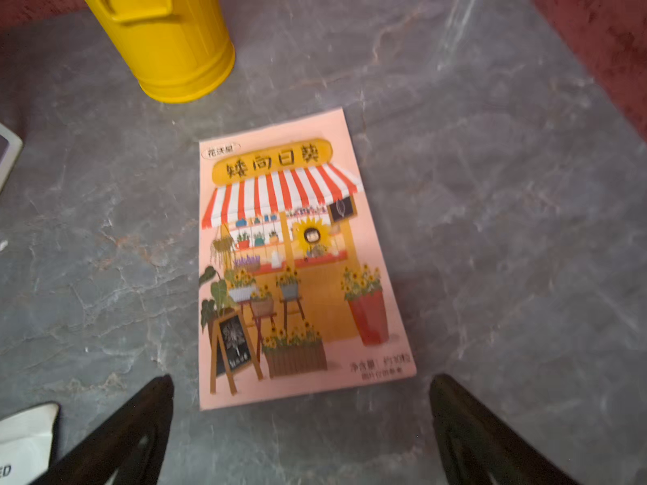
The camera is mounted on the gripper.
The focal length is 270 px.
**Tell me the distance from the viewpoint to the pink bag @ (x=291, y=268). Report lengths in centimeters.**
16.8 centimeters

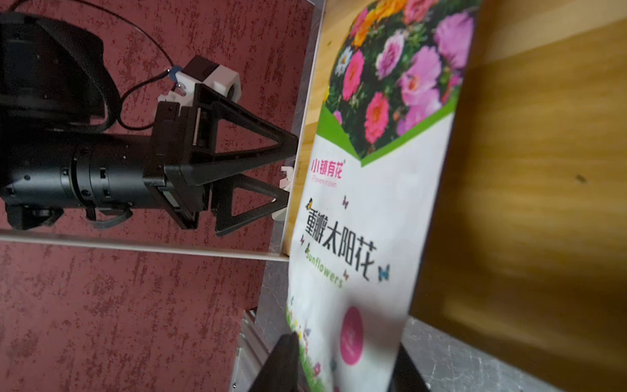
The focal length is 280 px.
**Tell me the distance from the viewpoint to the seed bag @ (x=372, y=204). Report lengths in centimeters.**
8.7 centimeters

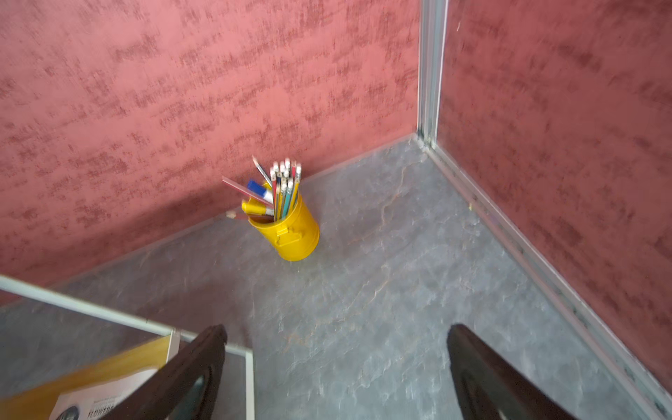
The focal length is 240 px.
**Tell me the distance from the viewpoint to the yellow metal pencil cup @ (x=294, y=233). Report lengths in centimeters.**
37.8 centimeters

